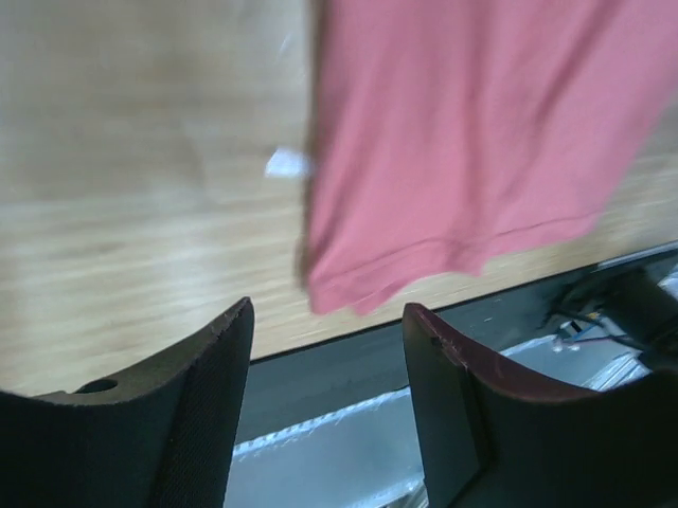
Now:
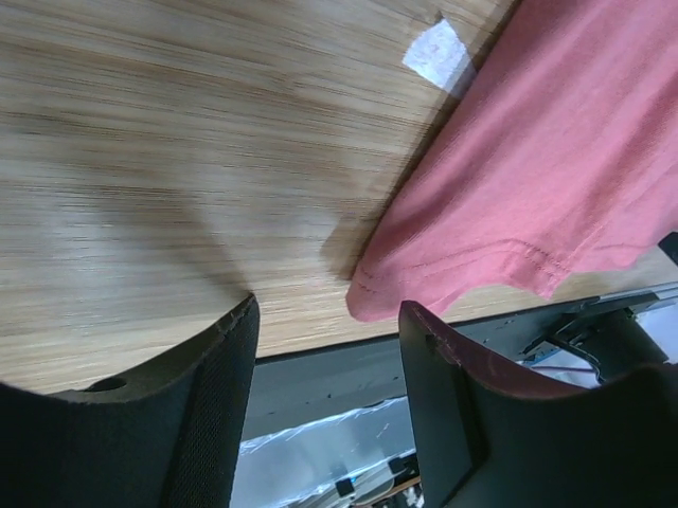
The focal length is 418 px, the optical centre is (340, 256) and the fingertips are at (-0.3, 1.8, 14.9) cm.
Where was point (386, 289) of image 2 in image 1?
[326, 292]
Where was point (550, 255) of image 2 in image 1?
[462, 245]
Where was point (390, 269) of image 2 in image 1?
[323, 278]
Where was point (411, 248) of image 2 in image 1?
[330, 261]
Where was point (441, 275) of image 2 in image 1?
[370, 275]
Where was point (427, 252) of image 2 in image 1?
[347, 262]
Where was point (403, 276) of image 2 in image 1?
[335, 281]
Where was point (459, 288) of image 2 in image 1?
[394, 281]
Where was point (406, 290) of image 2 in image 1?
[341, 290]
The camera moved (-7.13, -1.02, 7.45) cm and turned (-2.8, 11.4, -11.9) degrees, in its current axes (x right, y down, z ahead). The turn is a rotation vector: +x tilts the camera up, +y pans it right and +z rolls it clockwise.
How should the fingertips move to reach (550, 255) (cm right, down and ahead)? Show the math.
Same point in image 1: (462, 245)
Lens distortion: small
With the camera's turn undone = (462, 245) rotated by (2.8, -11.4, 11.9) degrees = (378, 241)
Shift in x = 378 − 550 = -172 px
Pixels from centre = 378 − 340 = 38 px
Depth = (focal length × move right − pixels from centre × move ahead) / shift = (418 × (-7.13) − 38 × 7.45) / (-172) = (-2980.34 − 283.1) / (-172) = -3263.44 / (-172) = 19.0 cm
Right of the camera ≈ 9.7 cm
Down from the camera ≈ 0.0 cm
From the fingertips = (right, down, depth) − fingertips = (9.7, 0.0, 19.0) − (-0.3, 1.8, 14.9) = (10.0, -1.8, 4.1) cm
Would the fingertips close on that exact spot? no
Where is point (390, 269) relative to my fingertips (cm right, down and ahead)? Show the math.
Same point in image 1: (323, 278)
Lens distortion: small
With the camera's turn undone = (323, 278) rotated by (2.8, -11.4, 11.9) degrees = (236, 245)
Shift in x = 236 − 390 = -154 px
Pixels from centre = 236 − 340 = -104 px
Depth = (focal length × move right − pixels from centre × move ahead) / shift = (418 × (-7.13) − (-104) × 7.45) / (-154) = (-2980.34 − (-774.8)) / (-154) = -2205.54 / (-154) = 14.3 cm
Right of the camera = (x − centre x) × depth / focal length = (390 − 340) × 14.3 / 418 = 1.7 cm
Down from the camera = (y − centre y) × depth / focal length = (269 − 256) × 14.3 / 418 = 0.4 cm
From the fingertips = (right, down, depth) − fingertips = (1.7, 0.4, 14.3) − (-0.3, 1.8, 14.9) = (2.0, -1.4, -0.6) cm
Would the fingertips close on that exact spot? maybe
